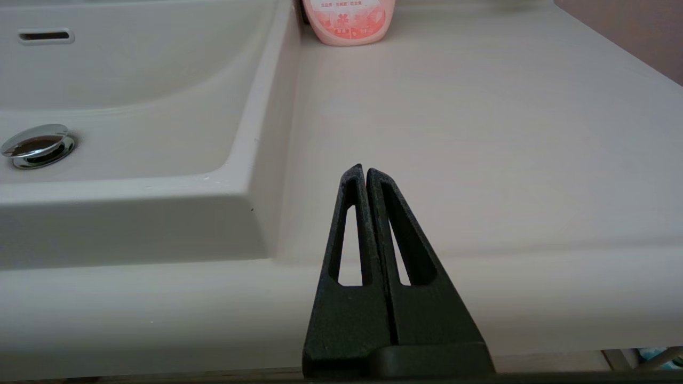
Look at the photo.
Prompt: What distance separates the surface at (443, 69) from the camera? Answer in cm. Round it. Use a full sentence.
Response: The depth of the surface at (443, 69) is 36 cm.

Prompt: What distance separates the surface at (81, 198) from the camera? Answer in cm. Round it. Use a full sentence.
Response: The depth of the surface at (81, 198) is 17 cm.

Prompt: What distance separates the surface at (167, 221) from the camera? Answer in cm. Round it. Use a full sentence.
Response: The depth of the surface at (167, 221) is 18 cm.

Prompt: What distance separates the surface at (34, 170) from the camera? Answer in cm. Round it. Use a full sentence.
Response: The depth of the surface at (34, 170) is 37 cm.

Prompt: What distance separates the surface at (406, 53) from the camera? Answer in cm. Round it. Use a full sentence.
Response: The depth of the surface at (406, 53) is 39 cm.

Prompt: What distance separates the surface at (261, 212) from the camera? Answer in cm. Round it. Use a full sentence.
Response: The depth of the surface at (261, 212) is 19 cm.

